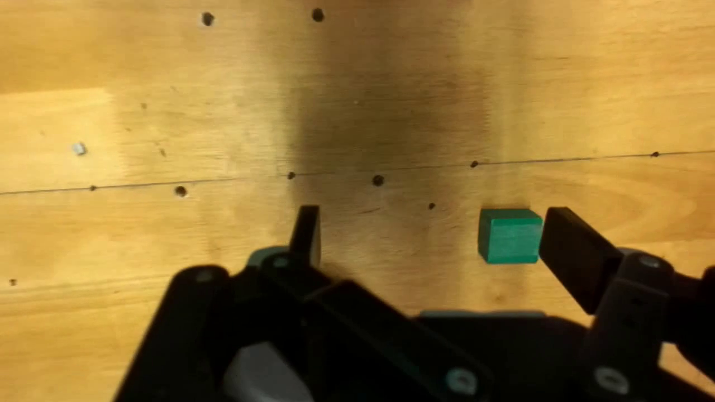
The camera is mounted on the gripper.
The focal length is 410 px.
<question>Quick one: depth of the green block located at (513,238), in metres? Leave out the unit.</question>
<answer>0.319</answer>
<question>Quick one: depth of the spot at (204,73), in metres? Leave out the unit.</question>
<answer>0.317</answer>
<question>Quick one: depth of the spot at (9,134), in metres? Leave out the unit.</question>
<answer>0.328</answer>
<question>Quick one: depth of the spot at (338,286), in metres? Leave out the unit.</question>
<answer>0.096</answer>
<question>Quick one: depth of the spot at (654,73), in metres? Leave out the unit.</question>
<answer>0.315</answer>
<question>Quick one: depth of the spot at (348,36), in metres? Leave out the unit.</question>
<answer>0.311</answer>
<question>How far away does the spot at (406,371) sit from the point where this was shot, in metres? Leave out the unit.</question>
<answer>0.071</answer>
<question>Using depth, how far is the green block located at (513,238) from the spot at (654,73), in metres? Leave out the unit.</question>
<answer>0.166</answer>
